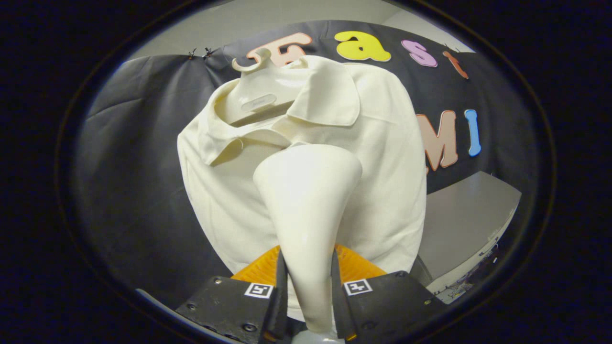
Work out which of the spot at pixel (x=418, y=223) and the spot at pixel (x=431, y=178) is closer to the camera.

The spot at pixel (x=418, y=223).

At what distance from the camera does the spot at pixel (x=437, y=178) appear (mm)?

Roughly 578 mm.

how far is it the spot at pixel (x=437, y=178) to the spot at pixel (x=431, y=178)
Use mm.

Roughly 50 mm.

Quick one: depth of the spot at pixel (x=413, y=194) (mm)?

Roughly 181 mm.

